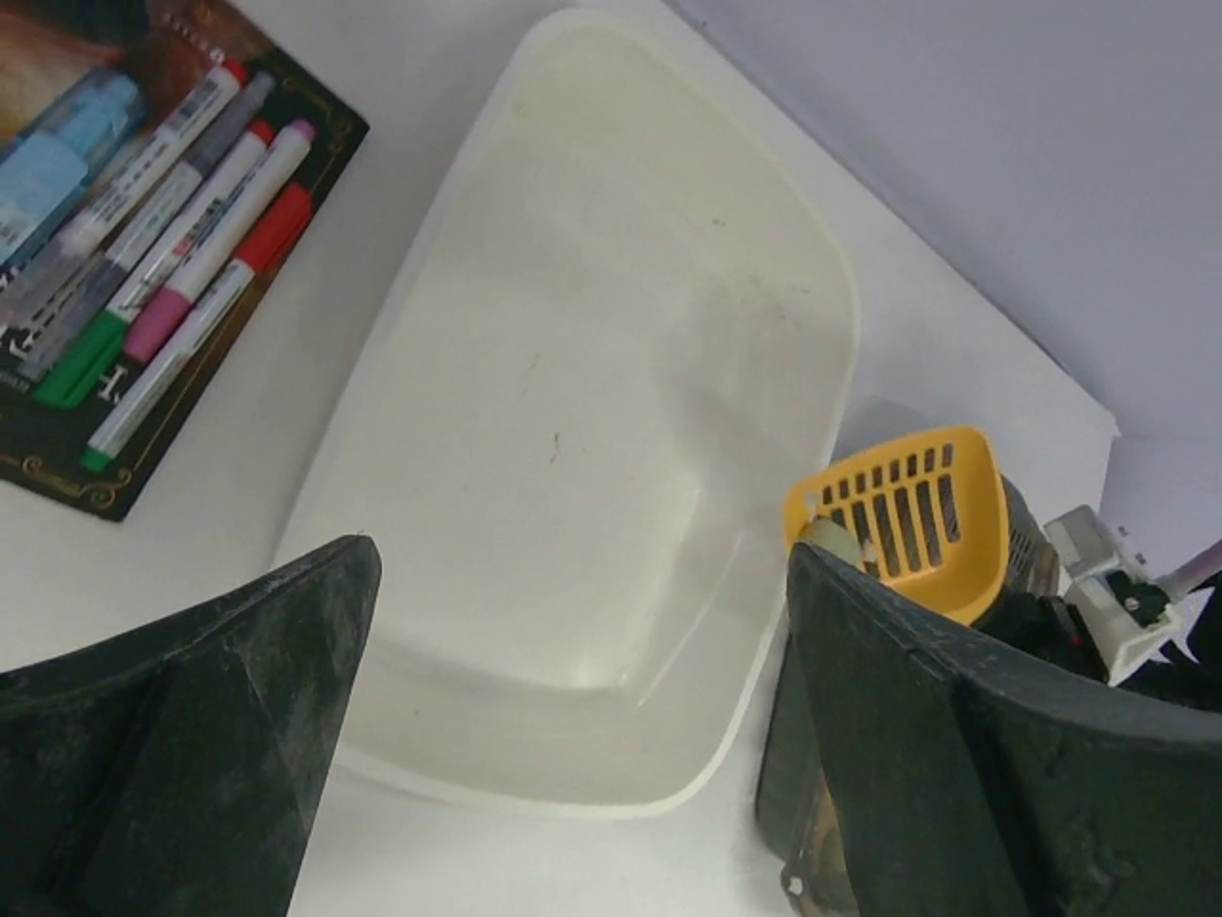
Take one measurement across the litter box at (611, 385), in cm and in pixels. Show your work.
True size ~ 36.9 cm
Edges: (440, 798), (726, 112)
Apparent size = sqrt((726 - 440)**2 + (798 - 112)**2) = 743 px
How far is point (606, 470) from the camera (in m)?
0.452
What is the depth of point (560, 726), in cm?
43.0
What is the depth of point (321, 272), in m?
0.348
